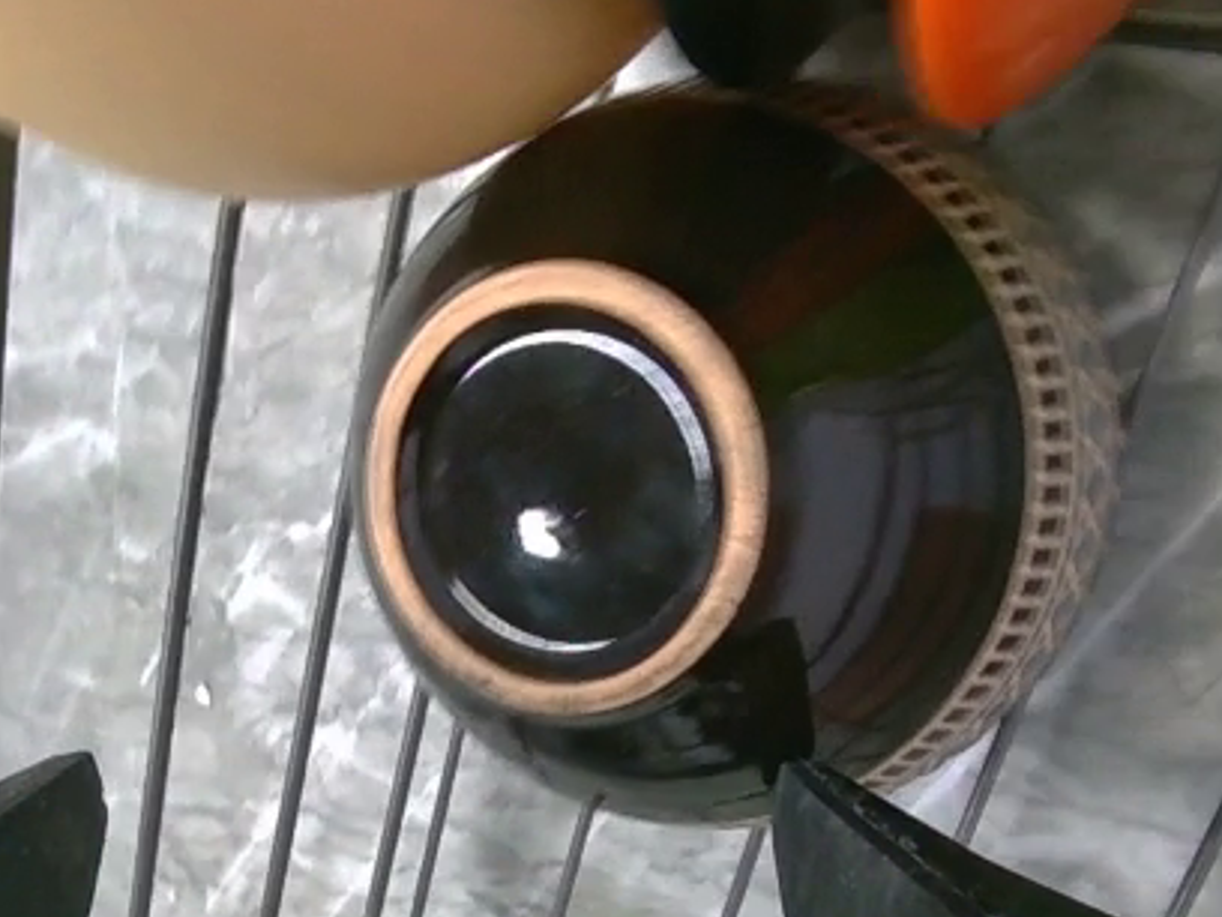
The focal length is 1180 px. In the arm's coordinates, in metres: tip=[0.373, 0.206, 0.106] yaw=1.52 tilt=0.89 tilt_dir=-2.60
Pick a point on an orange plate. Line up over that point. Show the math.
Orange plate: pixel (1004, 1)
Going straight down, the gripper lands at: (504, 754)
Gap right in the picture ≈ 0.064 m
Gap up in the picture ≈ 0.077 m
Picture right, in the arm's axes = (cos(yaw), sin(yaw)) = (cos(1.52), sin(1.52)) = (0.051, 0.999)
Picture up, in the arm's axes = (-sin(yaw), cos(yaw)) = (-0.999, 0.051)
Move = gap right × picture right + gap up × picture up = 0.064 × (0.051, 0.999) + 0.077 × (-0.999, 0.051) = (-0.074, 0.068) m
New position = tip + move = (0.373, 0.206) + (-0.074, 0.068) = (0.299, 0.274) m
Length of the move = √((-0.074)² + 0.068²) = 0.100 m
Lined up before the move (within 0.02 m)? 0.100 ≥ 0.02, so no
